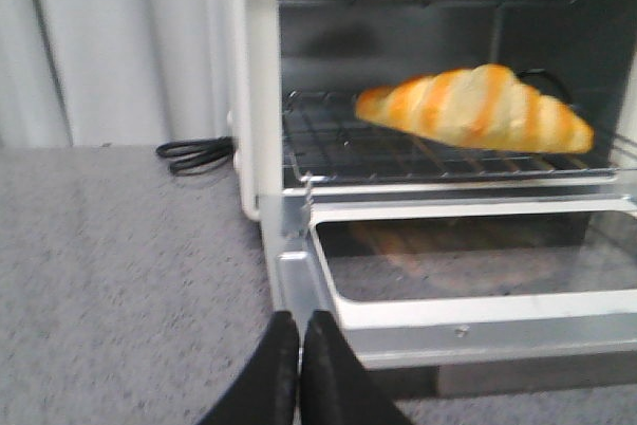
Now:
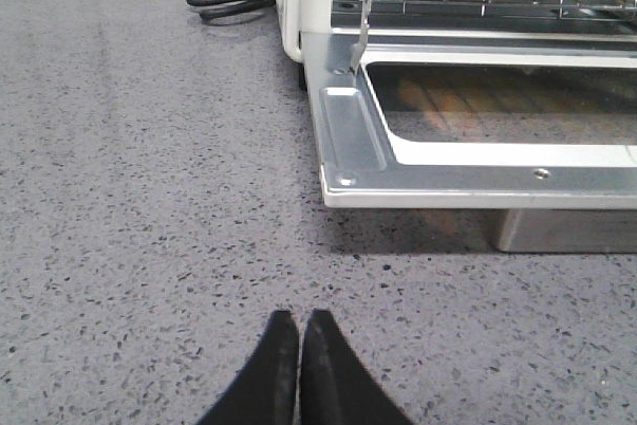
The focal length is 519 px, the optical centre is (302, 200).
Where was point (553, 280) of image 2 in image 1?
[485, 422]
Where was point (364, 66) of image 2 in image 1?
[313, 226]
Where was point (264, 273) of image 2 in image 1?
out of view
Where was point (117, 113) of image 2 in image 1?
[97, 277]
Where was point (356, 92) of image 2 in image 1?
[306, 255]
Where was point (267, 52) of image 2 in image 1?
[231, 200]
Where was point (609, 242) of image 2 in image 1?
[528, 382]
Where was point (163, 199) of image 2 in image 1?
[140, 366]
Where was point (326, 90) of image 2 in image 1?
[280, 256]
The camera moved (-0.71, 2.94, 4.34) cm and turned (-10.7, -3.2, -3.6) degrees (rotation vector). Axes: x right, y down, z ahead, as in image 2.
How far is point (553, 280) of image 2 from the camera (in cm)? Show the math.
Match in image 1: (485, 422)
Lens distortion: small
With the camera's turn undone = (485, 422) rotated by (10.7, 3.2, 3.6) degrees = (495, 329)
Parallax in x = 495 - 553 = -58 px
Pixels from centre = 495 - 302 = 193 px
Depth = (focal length × move right - pixels from centre × move ahead) / parallax = (519 × (-0.71) - 193 × 4.34) / (-58) = (-368.49 - 837.62) / (-58) = -1206.11 / (-58) = 20.8 cm
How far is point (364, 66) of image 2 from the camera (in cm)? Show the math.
Match in image 1: (313, 226)
Lens distortion: small
With the camera's turn undone = (313, 226) rotated by (10.7, 3.2, 3.6) degrees = (344, 130)
Parallax in y = 130 - 66 = 64 px
Pixels from centre = 130 - 200 = -70 px
Depth = (focal length × move down - pixels from centre × move ahead) / parallax = (519 × 2.94 - (-70) × 4.34) / 64 = (1525.86 - (-303.8)) / 64 = 1829.66 / 64 = 28.6 cm
